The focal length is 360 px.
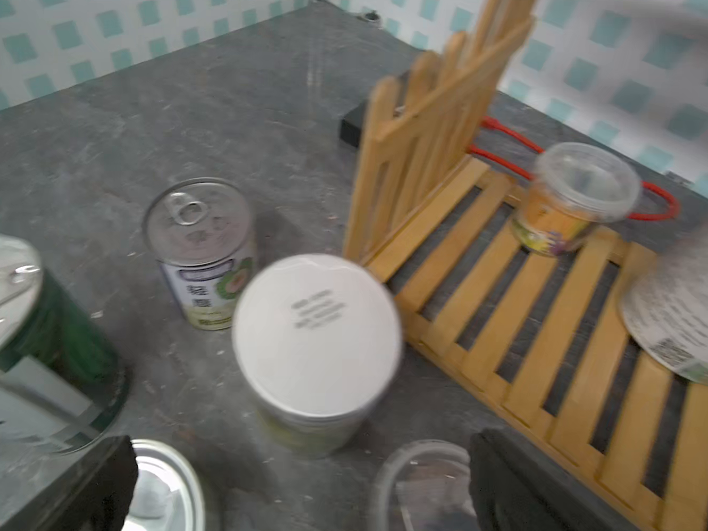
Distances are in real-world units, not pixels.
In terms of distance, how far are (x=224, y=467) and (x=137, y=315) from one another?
0.132 m

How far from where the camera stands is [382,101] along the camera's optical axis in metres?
0.185

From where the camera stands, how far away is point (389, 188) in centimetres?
26.5

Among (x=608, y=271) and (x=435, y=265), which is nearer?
(x=435, y=265)

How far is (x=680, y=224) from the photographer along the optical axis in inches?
16.49

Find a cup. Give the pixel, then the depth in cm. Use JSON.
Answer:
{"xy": [422, 497], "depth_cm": 18.4}

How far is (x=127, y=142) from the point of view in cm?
37.8

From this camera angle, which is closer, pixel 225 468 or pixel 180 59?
pixel 225 468

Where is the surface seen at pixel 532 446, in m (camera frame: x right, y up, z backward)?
(0.117, -0.113, -0.264)

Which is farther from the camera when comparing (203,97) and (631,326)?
(203,97)

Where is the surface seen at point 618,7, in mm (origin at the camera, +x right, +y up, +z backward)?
(294, 273, -451)

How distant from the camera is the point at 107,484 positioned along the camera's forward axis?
0.077 m

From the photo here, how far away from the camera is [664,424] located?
0.285 m

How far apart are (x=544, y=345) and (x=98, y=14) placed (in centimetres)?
64.6

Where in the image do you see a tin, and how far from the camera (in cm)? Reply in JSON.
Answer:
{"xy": [167, 514], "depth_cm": 15.7}

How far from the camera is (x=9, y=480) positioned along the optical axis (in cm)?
19.5

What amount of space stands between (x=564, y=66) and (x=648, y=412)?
0.416m

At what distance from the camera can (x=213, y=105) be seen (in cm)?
43.8

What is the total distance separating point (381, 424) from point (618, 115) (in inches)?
19.09
